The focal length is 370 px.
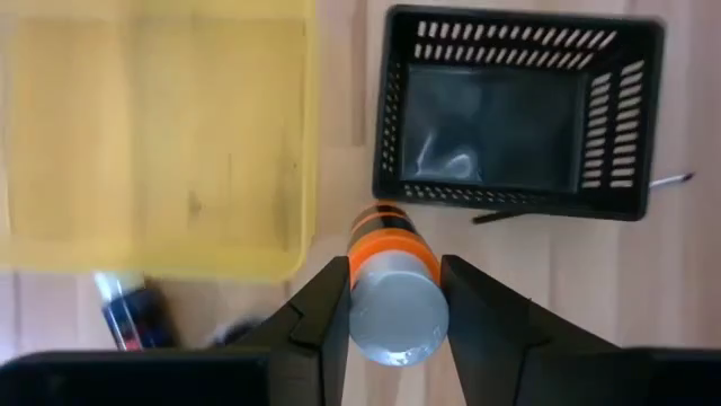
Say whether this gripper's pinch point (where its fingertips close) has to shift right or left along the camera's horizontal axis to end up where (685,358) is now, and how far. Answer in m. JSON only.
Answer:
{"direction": "right", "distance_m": 0.021}

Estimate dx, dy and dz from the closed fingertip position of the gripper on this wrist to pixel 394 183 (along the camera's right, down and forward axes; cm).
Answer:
(1.0, -3.4, 12.5)

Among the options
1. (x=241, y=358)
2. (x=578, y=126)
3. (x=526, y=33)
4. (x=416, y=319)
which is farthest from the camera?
(x=578, y=126)

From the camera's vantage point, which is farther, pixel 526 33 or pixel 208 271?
pixel 208 271

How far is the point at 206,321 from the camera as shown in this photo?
0.27 metres

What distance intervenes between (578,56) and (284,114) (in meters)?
0.20

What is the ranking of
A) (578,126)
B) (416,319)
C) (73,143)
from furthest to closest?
(73,143), (578,126), (416,319)

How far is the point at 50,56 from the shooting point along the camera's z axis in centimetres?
27.1

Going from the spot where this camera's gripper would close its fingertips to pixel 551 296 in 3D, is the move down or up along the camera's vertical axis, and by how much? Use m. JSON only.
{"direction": "down", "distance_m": 0.045}

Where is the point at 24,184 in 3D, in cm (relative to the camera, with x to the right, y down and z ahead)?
(-25.8, -1.7, 27.5)

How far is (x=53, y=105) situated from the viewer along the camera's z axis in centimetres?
27.2

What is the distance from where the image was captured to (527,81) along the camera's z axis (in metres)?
0.25

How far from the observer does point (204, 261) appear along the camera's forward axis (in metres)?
0.27

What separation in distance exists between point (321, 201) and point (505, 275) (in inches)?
5.58

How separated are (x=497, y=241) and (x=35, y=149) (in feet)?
1.15

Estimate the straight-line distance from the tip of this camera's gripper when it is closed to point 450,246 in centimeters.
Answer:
16.0

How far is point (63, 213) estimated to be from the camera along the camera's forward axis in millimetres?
274

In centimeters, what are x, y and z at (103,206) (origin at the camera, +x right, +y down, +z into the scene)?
(-19.6, 0.0, 27.2)

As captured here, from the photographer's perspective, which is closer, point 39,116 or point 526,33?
point 526,33

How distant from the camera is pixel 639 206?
0.20 metres

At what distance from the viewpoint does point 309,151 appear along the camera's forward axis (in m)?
0.26

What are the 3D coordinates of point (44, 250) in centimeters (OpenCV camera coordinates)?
(-24.4, 3.4, 27.5)

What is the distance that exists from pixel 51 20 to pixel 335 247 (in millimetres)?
270

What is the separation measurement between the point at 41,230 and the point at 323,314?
12.41 inches

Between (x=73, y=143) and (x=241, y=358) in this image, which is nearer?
(x=241, y=358)

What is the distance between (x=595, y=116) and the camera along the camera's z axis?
240mm
